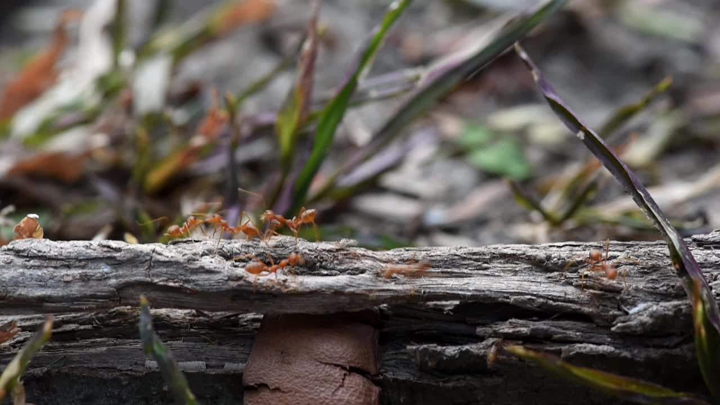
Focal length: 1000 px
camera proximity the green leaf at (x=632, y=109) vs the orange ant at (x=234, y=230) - the orange ant
